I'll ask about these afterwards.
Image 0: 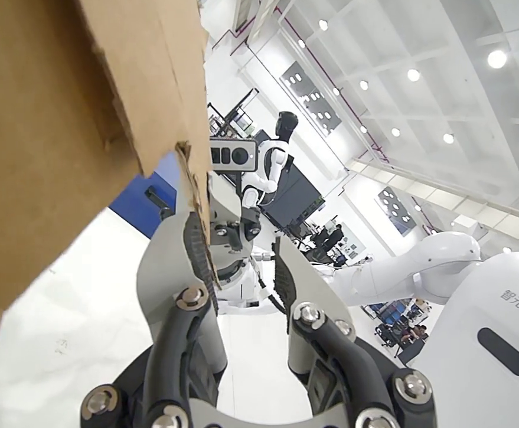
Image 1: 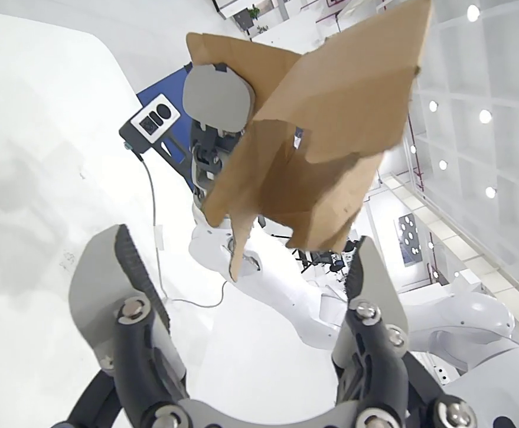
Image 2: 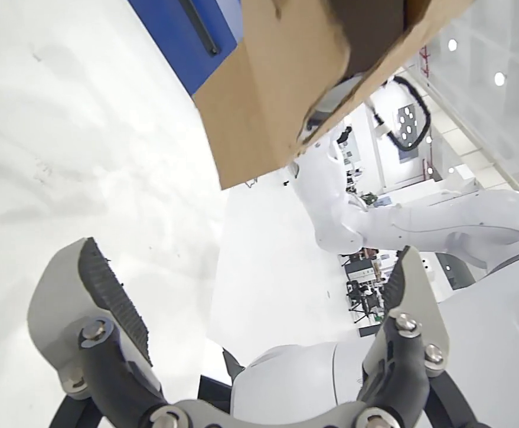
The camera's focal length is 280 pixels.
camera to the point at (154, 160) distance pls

~44.6cm

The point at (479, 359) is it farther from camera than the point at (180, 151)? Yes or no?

no

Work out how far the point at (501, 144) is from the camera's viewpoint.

~583.5cm

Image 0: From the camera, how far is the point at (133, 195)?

~79.5cm

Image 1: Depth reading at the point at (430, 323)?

~48.7cm

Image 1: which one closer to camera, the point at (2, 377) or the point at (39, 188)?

the point at (2, 377)

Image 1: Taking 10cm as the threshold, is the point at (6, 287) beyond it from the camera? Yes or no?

yes

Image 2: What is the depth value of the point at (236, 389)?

~48.3cm

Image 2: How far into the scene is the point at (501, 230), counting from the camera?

~43.1cm

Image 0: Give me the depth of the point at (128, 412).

~6.6cm

